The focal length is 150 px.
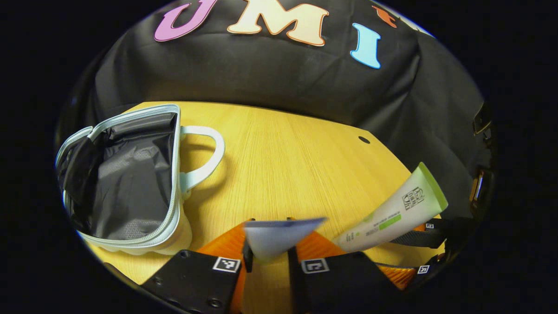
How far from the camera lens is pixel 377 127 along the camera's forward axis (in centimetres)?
64.6

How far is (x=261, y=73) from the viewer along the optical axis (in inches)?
16.95

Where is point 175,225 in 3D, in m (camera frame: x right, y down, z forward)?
(-0.080, 0.060, 0.084)

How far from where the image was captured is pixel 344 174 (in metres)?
0.294

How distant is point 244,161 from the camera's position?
26.4 centimetres

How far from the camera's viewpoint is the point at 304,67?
1.402 feet

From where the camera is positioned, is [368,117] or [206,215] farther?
[368,117]

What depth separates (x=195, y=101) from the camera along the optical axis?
1.552 ft

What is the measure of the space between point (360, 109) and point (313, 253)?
0.682 m

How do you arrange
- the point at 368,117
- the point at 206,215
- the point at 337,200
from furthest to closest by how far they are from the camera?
1. the point at 368,117
2. the point at 337,200
3. the point at 206,215

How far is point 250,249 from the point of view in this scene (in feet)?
0.288

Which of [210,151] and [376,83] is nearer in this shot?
[210,151]

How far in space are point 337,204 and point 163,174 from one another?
0.279 meters

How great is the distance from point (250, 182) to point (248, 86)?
409 millimetres

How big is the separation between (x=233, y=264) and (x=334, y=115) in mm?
643

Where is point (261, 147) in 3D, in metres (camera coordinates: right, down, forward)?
(-0.038, -0.023, 0.311)

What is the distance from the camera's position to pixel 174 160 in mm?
127

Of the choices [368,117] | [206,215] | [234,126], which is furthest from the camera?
[368,117]

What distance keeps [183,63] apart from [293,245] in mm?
625

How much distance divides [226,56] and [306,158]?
45.0 cm

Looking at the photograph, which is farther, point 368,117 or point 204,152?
point 368,117

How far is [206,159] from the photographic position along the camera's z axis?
24.5cm

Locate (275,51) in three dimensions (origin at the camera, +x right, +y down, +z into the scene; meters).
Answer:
(-0.006, -0.398, 0.377)
